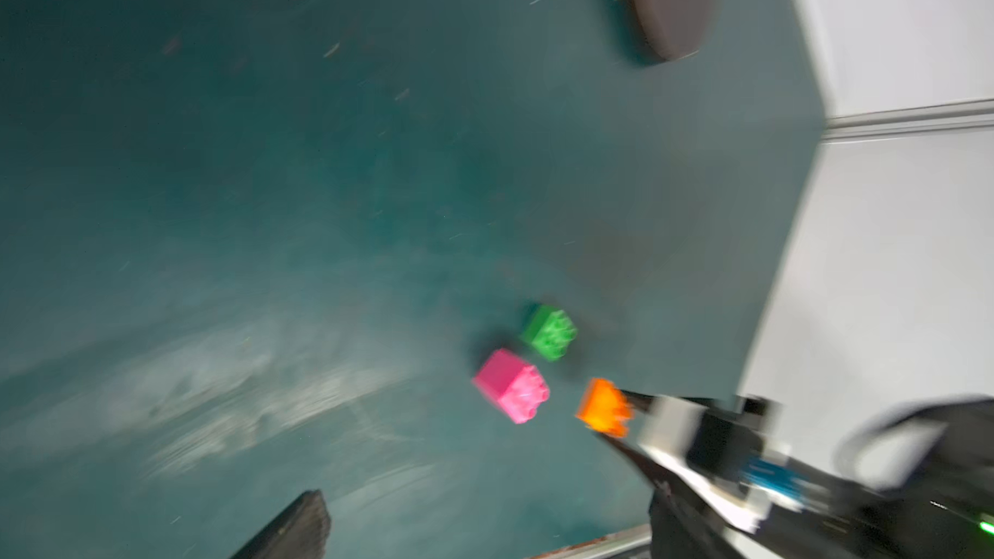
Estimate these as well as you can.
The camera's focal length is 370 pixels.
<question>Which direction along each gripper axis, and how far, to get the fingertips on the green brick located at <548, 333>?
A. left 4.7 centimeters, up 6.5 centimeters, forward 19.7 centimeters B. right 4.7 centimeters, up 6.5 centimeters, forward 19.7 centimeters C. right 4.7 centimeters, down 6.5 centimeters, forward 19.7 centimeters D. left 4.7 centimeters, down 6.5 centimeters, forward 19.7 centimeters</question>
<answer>C</answer>
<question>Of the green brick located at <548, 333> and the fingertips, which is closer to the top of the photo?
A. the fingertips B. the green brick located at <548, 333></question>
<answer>B</answer>
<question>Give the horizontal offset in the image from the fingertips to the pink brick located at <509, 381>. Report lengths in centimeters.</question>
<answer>Right 1.2 centimeters.</answer>
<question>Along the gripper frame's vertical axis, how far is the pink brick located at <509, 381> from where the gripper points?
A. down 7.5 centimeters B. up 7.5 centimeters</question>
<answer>A</answer>
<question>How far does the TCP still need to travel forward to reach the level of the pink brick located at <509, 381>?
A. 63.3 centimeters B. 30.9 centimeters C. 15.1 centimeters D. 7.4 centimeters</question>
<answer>C</answer>
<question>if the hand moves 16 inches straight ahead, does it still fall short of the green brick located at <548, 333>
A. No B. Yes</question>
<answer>A</answer>
